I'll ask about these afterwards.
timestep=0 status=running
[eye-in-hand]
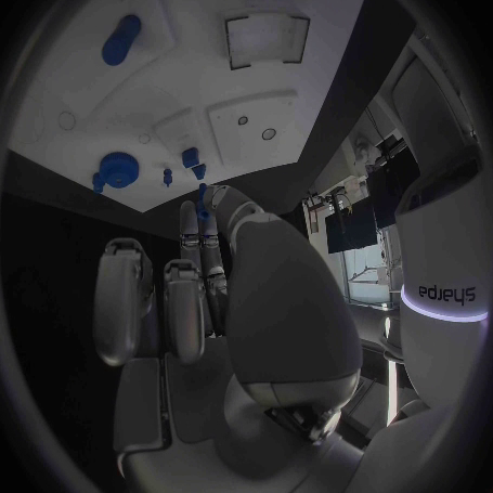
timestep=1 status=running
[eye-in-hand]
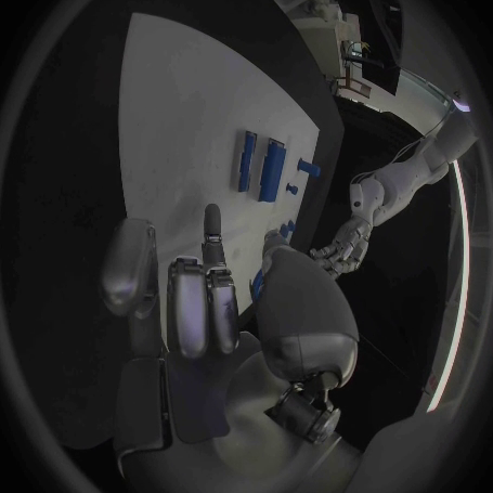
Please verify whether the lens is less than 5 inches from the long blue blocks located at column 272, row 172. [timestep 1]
No.
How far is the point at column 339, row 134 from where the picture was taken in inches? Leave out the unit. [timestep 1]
19.0
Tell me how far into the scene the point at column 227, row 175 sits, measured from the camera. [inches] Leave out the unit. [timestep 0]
11.0
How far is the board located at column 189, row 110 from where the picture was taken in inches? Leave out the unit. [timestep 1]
3.7
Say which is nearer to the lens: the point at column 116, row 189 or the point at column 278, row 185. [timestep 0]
point at column 116, row 189
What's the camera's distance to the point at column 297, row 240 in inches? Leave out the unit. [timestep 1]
19.7
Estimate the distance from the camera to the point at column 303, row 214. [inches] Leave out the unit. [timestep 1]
17.5
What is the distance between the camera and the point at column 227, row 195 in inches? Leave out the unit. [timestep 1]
6.6
